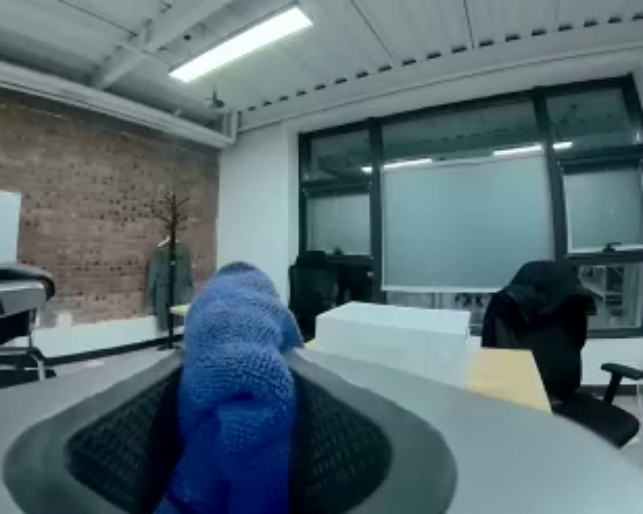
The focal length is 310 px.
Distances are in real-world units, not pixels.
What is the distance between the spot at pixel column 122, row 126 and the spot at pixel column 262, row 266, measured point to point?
2342 millimeters

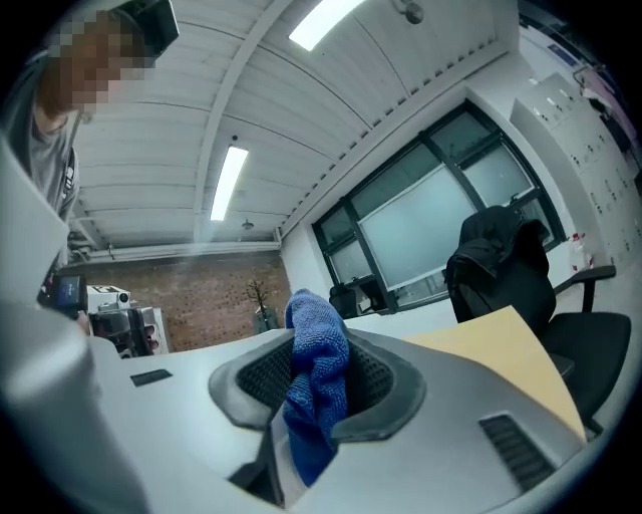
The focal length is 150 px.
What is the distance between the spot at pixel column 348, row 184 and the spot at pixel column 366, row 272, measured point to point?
1591 millimeters

